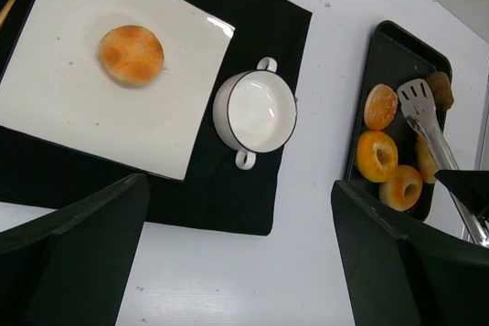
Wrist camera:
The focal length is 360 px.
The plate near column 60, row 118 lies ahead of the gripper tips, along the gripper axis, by 17.6 cm.
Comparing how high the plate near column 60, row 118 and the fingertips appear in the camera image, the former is higher.
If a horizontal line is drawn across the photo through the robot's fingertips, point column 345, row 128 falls above it.
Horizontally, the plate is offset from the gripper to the left.
